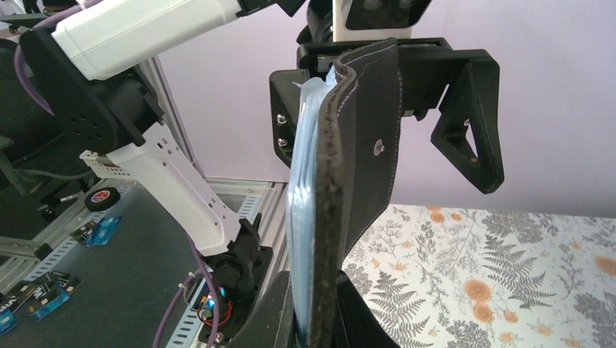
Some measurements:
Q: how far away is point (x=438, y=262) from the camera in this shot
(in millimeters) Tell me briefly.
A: 575 mm.
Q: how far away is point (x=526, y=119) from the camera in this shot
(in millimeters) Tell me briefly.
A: 573 mm.
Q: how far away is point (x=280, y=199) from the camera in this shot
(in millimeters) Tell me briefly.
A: 756 mm.
